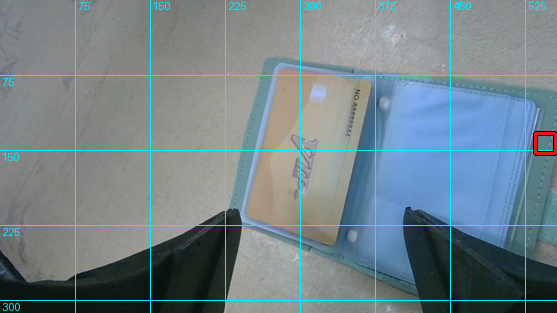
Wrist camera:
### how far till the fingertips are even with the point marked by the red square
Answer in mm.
Approximately 21 mm.

